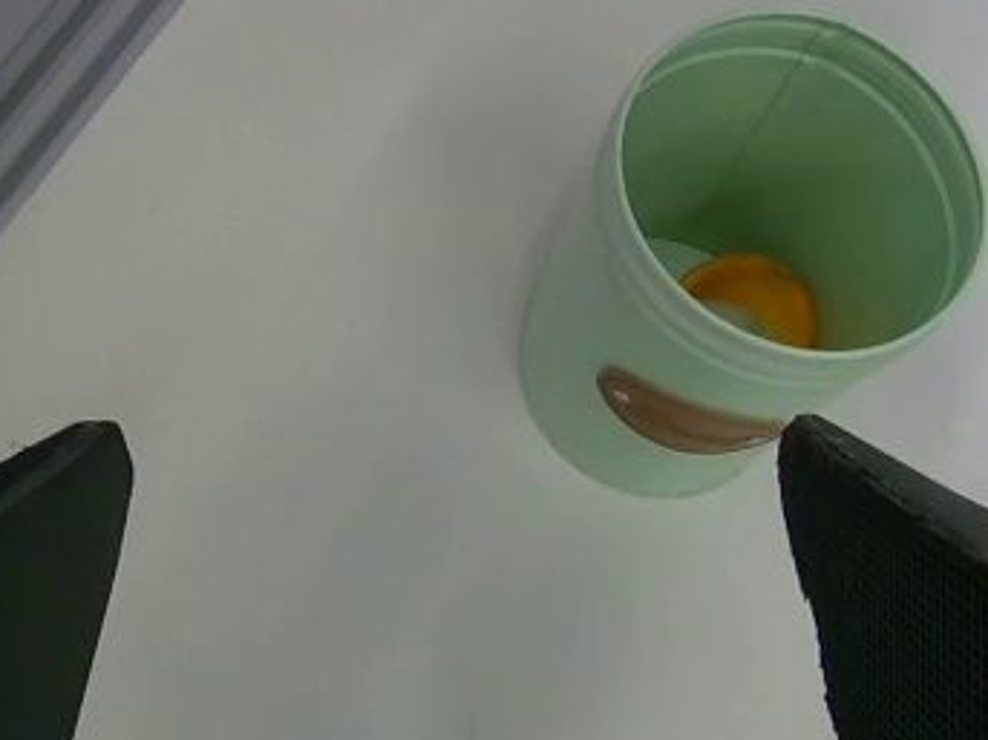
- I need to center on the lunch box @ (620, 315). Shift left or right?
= right
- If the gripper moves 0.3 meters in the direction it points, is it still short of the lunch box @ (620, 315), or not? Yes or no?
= no
